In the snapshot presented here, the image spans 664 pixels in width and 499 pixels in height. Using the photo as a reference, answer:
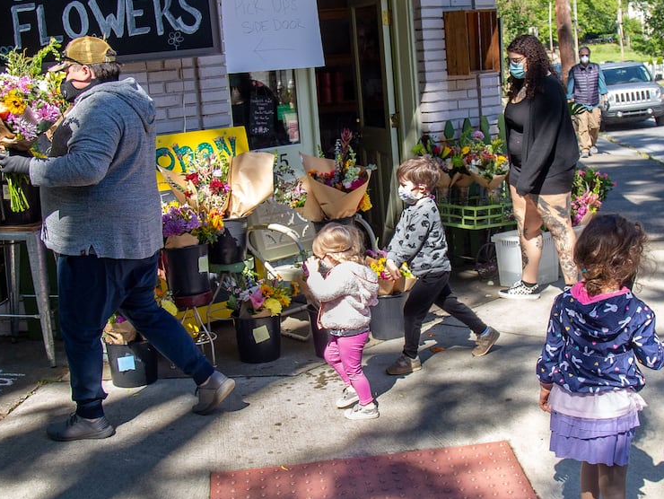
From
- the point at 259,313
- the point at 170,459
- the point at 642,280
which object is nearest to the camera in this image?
the point at 170,459

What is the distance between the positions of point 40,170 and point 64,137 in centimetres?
20

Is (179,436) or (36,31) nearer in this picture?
(179,436)

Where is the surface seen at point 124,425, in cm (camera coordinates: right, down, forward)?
(-106, 90, 544)

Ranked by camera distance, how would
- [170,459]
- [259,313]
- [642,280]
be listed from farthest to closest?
[642,280] > [259,313] > [170,459]

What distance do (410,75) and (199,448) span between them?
4.13m

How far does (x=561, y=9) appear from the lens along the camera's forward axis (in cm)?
2305

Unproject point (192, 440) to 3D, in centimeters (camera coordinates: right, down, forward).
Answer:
(-69, 94, 524)

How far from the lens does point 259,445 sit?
5.16 meters

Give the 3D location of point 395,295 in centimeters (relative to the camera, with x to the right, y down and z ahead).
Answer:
(40, 29, 662)

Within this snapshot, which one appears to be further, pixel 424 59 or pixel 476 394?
pixel 424 59

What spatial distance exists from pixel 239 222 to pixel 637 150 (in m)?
14.1

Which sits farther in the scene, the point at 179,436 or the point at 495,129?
the point at 495,129

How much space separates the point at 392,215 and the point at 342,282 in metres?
3.49

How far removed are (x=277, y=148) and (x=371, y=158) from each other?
1.36m

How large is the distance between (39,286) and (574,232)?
12.3 ft

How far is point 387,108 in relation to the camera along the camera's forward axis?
28.4ft

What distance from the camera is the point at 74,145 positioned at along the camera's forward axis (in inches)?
189

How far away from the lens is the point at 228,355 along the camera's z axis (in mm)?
6540

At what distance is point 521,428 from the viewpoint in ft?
16.8

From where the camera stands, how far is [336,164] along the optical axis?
6777 millimetres

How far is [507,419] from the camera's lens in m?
5.24

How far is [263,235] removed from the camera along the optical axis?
26.0 ft
